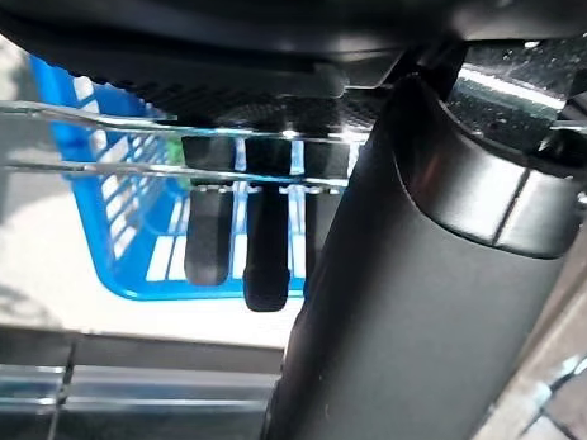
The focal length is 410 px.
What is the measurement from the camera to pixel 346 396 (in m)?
0.071

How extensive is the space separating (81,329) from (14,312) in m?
0.083

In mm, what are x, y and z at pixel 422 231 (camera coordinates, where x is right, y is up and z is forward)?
(19, -2, 59)

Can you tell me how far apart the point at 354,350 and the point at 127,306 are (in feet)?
1.925

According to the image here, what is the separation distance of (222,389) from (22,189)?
374 millimetres

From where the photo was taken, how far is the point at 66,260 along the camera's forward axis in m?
0.541

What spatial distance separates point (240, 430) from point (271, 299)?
54.0 cm

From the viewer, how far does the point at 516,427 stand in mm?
896

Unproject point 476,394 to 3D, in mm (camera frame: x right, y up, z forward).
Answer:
(32, -31, 70)

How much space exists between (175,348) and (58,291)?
7.30 inches

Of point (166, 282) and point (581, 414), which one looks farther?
point (581, 414)

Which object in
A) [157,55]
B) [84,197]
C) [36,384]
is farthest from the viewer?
[36,384]

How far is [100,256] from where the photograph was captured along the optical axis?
32.5cm

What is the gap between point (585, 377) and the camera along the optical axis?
83.8cm

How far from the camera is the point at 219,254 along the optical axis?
17.5 cm

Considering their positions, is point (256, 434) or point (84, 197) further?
point (256, 434)

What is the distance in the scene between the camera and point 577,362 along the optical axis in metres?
0.845

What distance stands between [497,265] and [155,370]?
0.615 m

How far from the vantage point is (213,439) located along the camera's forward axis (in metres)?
0.612

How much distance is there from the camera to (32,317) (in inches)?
21.79

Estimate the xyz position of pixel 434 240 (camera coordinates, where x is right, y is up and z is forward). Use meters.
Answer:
(0.020, -0.003, 0.059)

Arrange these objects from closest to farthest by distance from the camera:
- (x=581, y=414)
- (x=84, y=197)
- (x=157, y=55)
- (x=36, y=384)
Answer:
(x=157, y=55) < (x=84, y=197) < (x=36, y=384) < (x=581, y=414)

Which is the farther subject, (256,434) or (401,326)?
(256,434)
